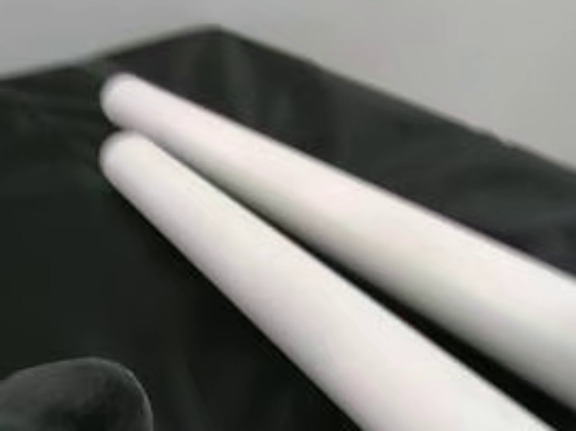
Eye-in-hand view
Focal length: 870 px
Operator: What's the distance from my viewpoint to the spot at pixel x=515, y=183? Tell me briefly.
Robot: The spot at pixel x=515, y=183 has a depth from the camera of 373 mm.
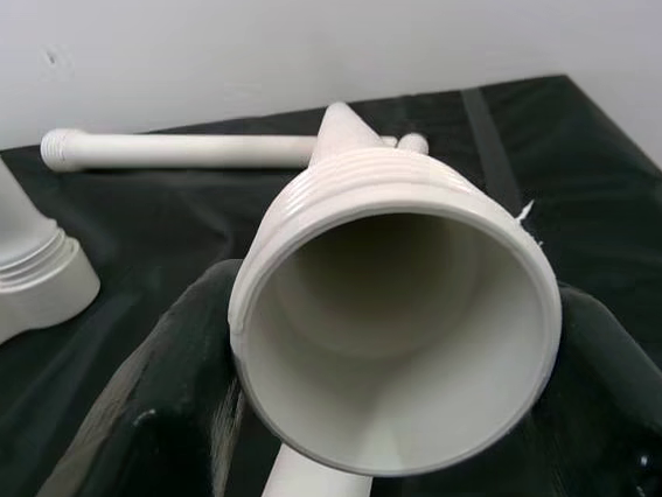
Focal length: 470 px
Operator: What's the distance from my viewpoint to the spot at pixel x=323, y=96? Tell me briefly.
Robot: The spot at pixel x=323, y=96 has a depth from the camera of 497 mm.
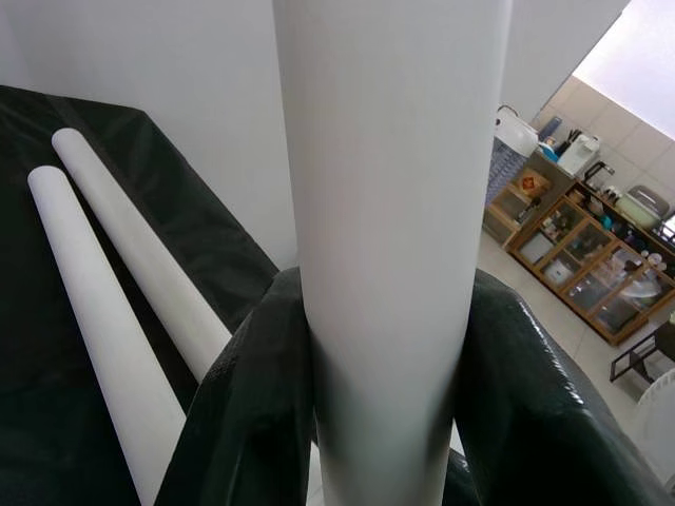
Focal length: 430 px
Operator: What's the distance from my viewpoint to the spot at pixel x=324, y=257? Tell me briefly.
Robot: The spot at pixel x=324, y=257 has a depth from the camera of 63 mm.
